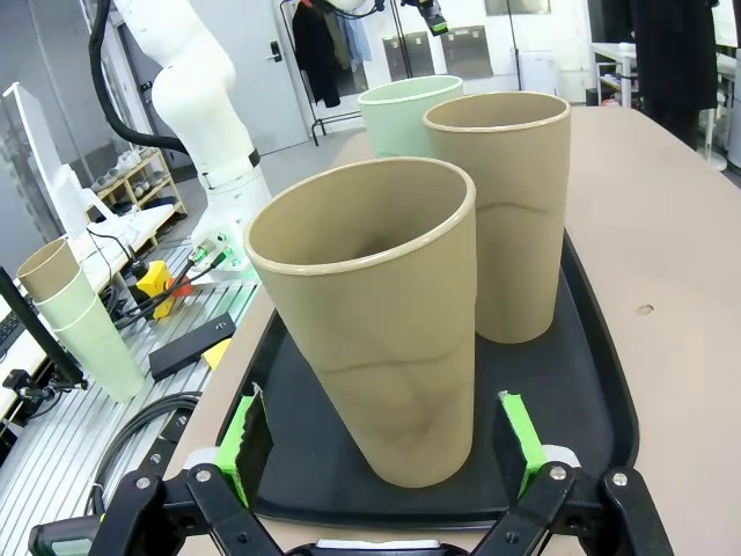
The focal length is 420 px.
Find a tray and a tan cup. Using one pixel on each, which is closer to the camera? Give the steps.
Tray: at (320, 481), depth ≈ 23.1 cm
Tan cup: at (402, 352), depth ≈ 14.0 cm
Comparison: 14.0 < 23.1
Answer: tan cup
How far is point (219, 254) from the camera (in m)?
0.723
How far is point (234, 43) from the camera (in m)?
3.376
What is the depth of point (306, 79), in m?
3.604
